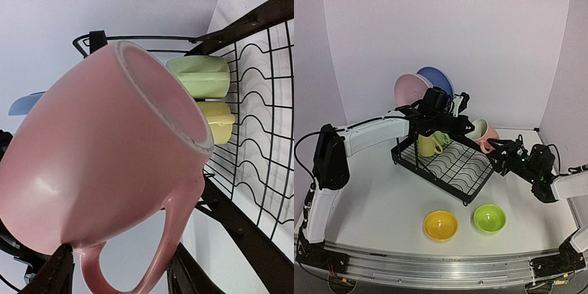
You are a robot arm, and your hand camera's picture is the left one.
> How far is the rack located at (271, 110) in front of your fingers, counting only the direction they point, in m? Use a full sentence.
Depth-wise, along the approach, the rack located at (271, 110) lies in front of the fingers by 0.158m.
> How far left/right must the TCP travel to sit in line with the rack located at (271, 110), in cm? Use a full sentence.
Compared with the fingertips, the rack located at (271, 110) sits off to the side by 20.0cm right.
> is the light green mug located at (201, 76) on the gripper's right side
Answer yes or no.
Yes.
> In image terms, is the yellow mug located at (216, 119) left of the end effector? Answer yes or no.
No.
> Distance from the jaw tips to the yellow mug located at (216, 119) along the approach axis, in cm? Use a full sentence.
The gripper's remaining advance to be level with the yellow mug located at (216, 119) is 23.6cm.
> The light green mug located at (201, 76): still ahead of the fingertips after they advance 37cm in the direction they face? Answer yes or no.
No.
